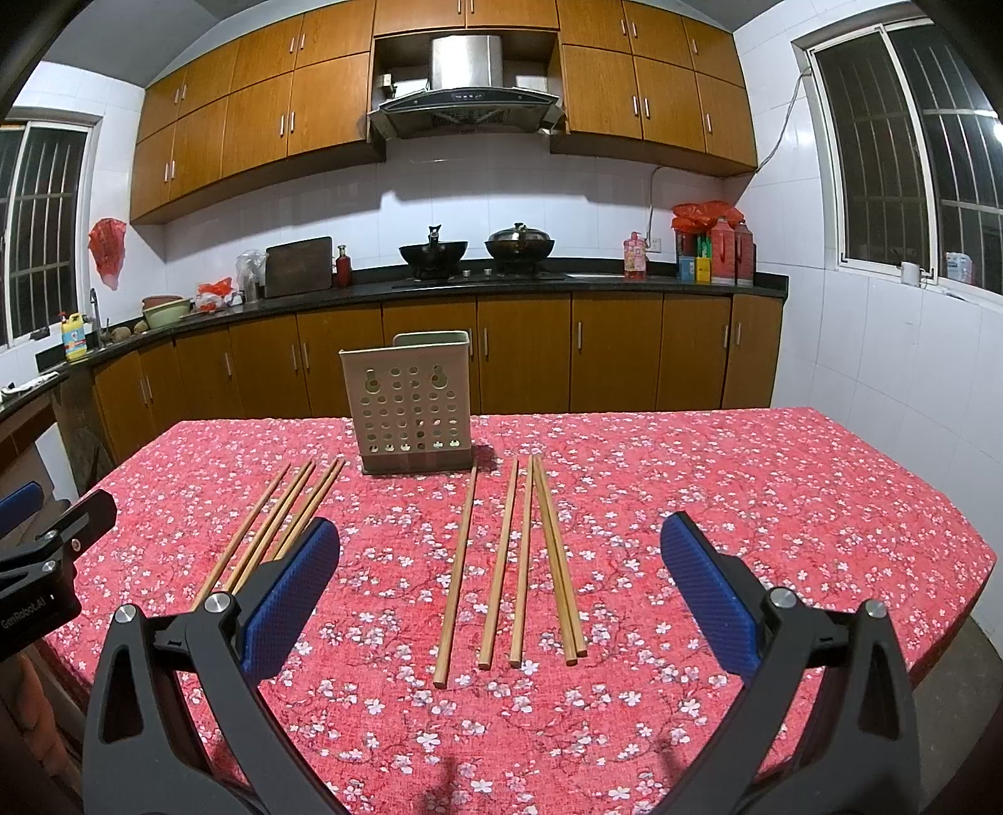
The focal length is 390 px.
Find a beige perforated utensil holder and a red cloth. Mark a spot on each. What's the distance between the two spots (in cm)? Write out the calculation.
Beige perforated utensil holder: pixel (409, 392), depth ~ 39.0 cm
Red cloth: pixel (785, 491), depth ~ 34.4 cm
Gap across the image ~ 43.0 cm
Depth gap = 39.0 - 34.4 = 4.6 cm
Straight-line distance = sqrt(gap across the image**2 + depth gap**2) = sqrt(43.0**2 + 4.6**2) = 43.2 cm
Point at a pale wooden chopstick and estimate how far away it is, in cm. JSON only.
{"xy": [440, 678], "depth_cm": 18.6}
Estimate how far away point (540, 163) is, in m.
1.78
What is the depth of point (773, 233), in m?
1.52
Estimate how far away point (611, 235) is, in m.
1.94
